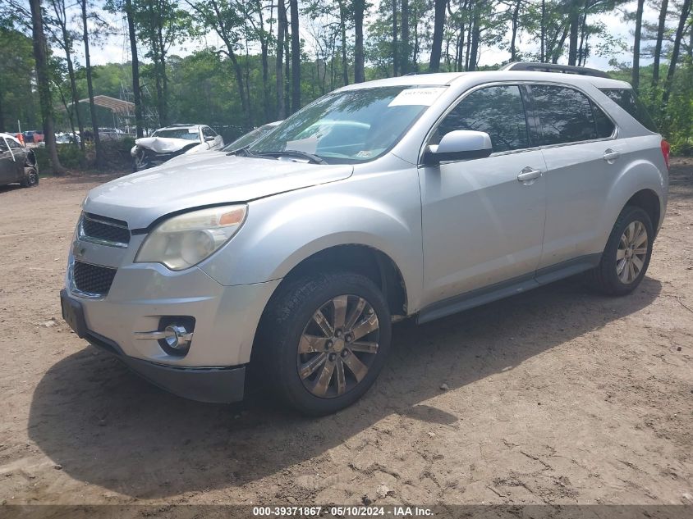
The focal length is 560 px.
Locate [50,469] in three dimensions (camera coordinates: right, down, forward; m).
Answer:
(-1.42, 1.01, 2.69)

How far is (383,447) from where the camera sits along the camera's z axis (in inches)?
112

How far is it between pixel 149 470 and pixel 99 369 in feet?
4.38

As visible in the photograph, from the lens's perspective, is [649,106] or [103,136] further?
[103,136]

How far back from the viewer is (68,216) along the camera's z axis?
10.3m

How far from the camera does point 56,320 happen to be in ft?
15.3

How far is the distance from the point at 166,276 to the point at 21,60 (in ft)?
118

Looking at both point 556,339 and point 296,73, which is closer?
point 556,339

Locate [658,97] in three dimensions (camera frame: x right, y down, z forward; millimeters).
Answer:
(12242, -6369, 21913)

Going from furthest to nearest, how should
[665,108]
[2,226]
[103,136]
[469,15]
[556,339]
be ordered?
[103,136], [469,15], [665,108], [2,226], [556,339]

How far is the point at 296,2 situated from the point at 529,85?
2114cm

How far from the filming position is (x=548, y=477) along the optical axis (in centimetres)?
258

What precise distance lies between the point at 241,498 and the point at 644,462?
192 centimetres

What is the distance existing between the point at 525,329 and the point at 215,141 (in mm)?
12613

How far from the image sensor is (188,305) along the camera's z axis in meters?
2.65

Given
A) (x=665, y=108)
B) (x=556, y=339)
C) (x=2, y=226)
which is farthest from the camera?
(x=665, y=108)

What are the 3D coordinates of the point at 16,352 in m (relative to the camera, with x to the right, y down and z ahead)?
(-2.40, 0.67, 4.06)

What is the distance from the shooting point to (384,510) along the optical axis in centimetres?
239

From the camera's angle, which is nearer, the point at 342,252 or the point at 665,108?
the point at 342,252

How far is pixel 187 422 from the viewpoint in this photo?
10.2 feet

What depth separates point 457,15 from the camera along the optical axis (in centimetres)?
2611

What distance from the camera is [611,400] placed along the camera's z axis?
328 centimetres

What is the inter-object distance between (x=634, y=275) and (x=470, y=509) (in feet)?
11.5
